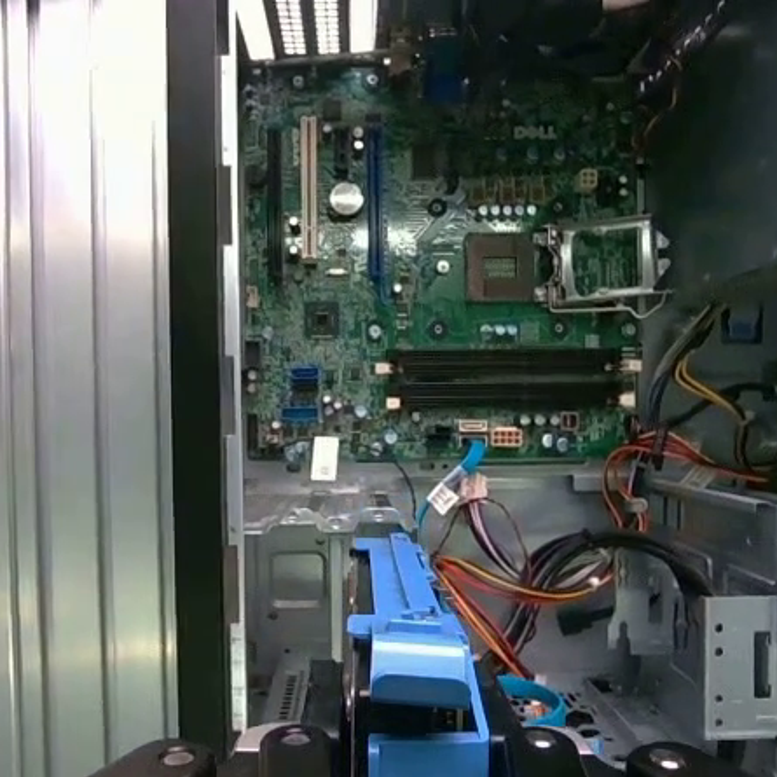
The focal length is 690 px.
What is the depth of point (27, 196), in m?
0.441
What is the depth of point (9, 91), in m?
0.439
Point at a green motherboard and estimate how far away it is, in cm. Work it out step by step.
Location: (404, 336)
Edge pixels: (440, 104), (443, 458)
Size in the image = √((443 - 440)² + (458 - 104)²) = 354 px
True size ≈ 22.0 cm
Distance from the camera = focal length × true size / size in the image = 690 × 22.0 / 354 = 42.9 cm
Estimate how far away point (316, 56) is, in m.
0.415
